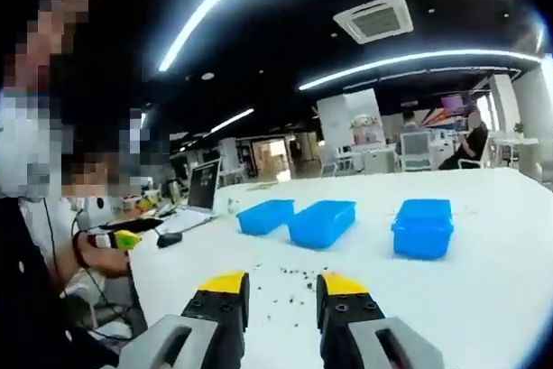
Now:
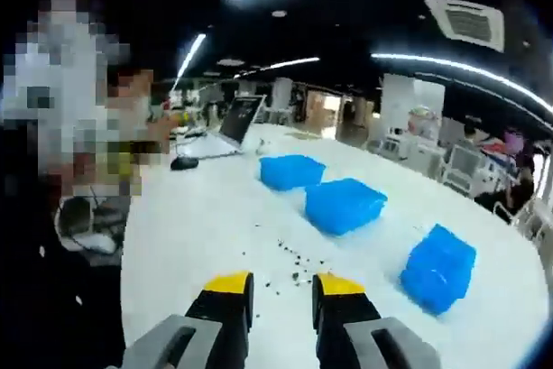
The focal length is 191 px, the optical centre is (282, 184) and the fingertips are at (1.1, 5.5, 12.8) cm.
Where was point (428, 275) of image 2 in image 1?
[416, 237]
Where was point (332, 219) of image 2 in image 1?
[317, 237]
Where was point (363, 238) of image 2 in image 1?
[349, 240]
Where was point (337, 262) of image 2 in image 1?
[337, 264]
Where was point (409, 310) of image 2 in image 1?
[414, 267]
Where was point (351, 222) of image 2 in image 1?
[334, 232]
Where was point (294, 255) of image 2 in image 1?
[299, 273]
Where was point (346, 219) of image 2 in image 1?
[329, 232]
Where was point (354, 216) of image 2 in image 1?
[335, 227]
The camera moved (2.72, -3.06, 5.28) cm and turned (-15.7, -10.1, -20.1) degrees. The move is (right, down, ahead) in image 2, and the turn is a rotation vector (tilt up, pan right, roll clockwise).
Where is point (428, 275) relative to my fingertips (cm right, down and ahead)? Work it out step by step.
Same point in image 1: (416, 237)
Lens distortion: too large to triangulate
Depth by eye ≈ 18.9 cm
Right of the camera ≈ 20.7 cm
Down from the camera ≈ 13.0 cm
Offset = (right, down, depth) − fingertips = (20.7, 13.0, 18.9) − (1.1, 5.5, 12.8) = (19.6, 7.5, 6.1) cm
If I closed now, would that point be between the fingertips? no
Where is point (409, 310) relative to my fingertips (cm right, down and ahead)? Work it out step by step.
Same point in image 1: (414, 267)
Lens distortion: too large to triangulate
Depth by eye ≈ 18.0 cm
Right of the camera ≈ 17.9 cm
Down from the camera ≈ 17.9 cm
Offset = (right, down, depth) − fingertips = (17.9, 17.9, 18.0) − (1.1, 5.5, 12.8) = (16.8, 12.4, 5.2) cm
If I closed now, would that point be between the fingertips? no
